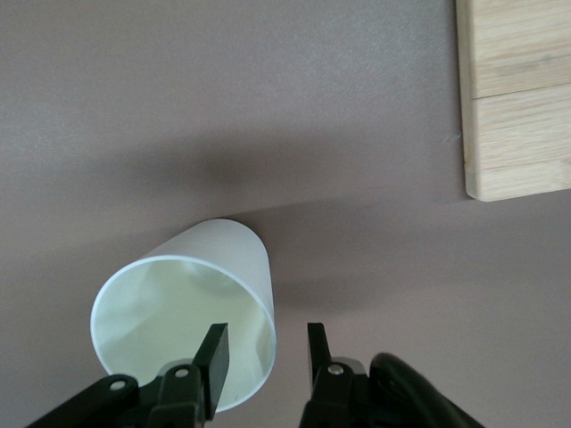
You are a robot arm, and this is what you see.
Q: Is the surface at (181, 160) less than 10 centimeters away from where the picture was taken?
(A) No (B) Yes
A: A
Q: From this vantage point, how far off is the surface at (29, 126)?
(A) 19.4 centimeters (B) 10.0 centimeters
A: A
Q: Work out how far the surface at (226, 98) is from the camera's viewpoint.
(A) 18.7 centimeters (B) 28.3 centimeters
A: A
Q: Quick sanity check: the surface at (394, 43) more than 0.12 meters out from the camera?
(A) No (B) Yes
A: B
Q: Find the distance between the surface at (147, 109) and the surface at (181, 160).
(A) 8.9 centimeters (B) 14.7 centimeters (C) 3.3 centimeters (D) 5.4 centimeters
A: C
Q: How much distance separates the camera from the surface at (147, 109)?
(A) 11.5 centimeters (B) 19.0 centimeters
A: B
